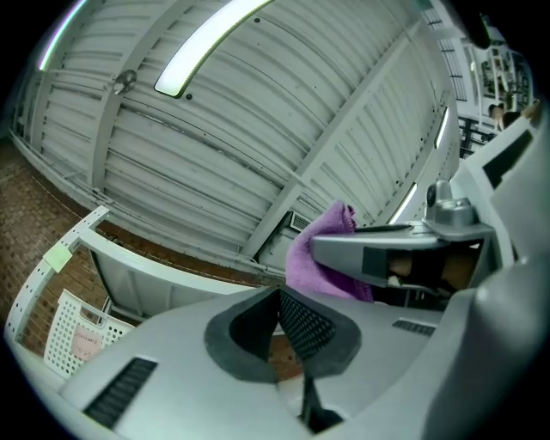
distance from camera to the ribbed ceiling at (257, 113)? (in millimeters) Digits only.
935

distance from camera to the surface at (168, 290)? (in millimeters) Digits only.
381

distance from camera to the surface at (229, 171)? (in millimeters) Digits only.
1159

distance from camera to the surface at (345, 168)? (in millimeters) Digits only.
1409

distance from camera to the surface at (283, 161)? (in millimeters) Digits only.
1218

